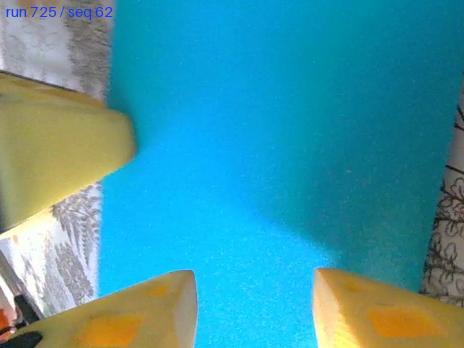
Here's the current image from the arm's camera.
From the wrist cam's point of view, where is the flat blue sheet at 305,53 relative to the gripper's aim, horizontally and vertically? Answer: That's 0.012 metres right and 0.053 metres up.
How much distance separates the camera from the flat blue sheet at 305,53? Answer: The depth is 0.089 metres.
